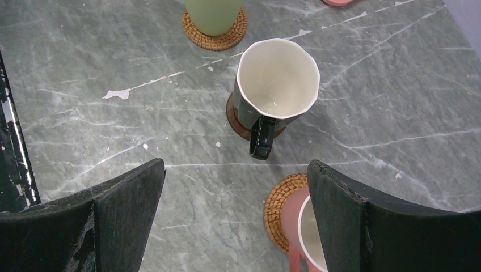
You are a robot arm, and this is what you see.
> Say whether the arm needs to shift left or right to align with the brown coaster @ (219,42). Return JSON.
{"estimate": "left"}
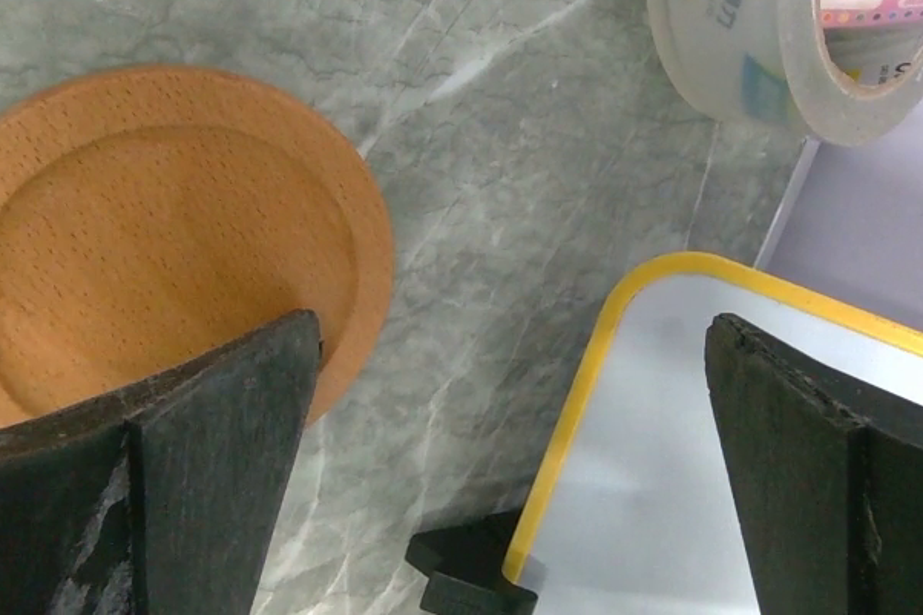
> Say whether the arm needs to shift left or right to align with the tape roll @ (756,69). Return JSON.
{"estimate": "right"}
